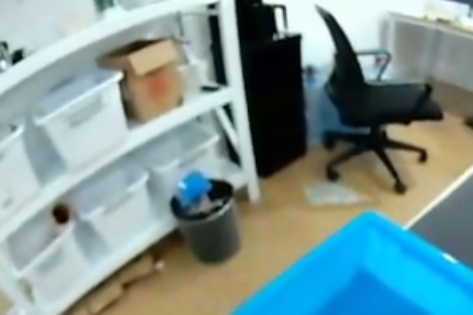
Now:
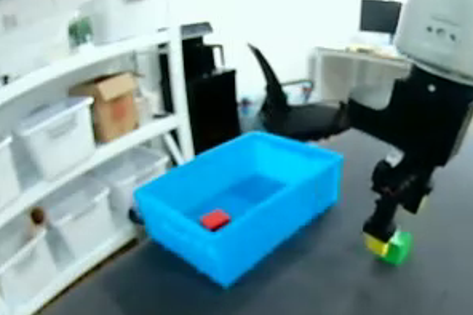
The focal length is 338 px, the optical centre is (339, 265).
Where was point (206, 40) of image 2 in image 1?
[266, 0]
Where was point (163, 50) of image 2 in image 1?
[213, 11]
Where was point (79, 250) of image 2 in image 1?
[114, 242]
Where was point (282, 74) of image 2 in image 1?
[355, 42]
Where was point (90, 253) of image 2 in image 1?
[127, 244]
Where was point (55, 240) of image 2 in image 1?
[85, 234]
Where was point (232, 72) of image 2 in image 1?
[296, 37]
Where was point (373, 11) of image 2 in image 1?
out of view
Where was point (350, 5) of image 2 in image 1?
out of view
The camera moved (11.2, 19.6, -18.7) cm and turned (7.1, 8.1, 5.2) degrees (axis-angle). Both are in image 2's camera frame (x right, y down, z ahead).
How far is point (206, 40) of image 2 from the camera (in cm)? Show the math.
Same point in image 1: (266, 0)
Lens distortion: too large to triangulate
Depth by eye: about 167.2 cm
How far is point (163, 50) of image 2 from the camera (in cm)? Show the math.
Same point in image 1: (213, 11)
Lens distortion: too large to triangulate
Depth by eye: about 129.1 cm
